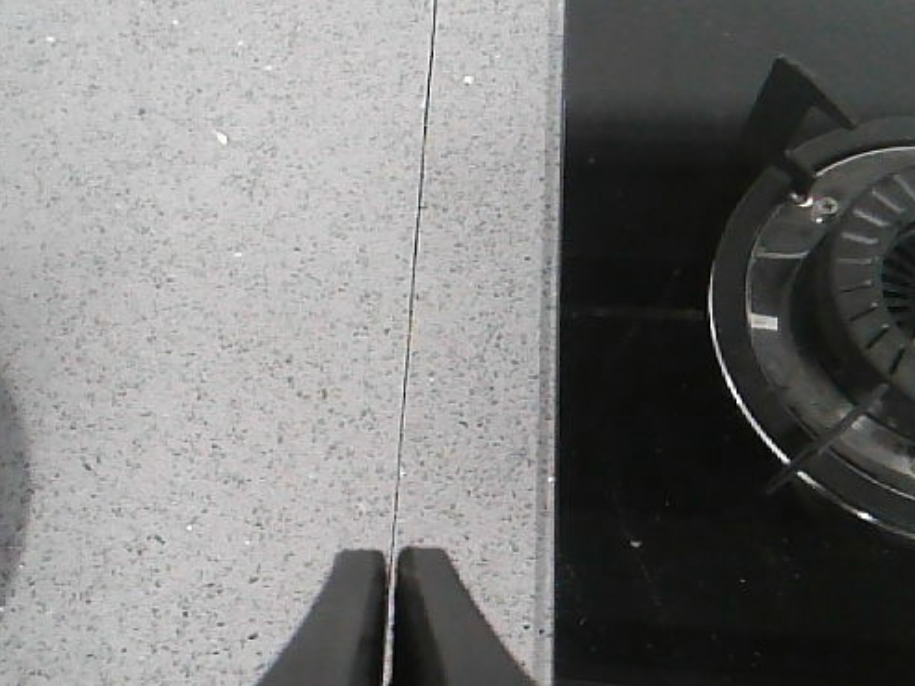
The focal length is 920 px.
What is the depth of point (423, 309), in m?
0.38
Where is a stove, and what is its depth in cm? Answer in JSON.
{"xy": [772, 435], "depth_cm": 33.7}
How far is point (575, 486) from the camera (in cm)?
34.6
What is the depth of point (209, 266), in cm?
39.6
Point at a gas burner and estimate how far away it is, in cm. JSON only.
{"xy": [850, 268], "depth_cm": 33.4}
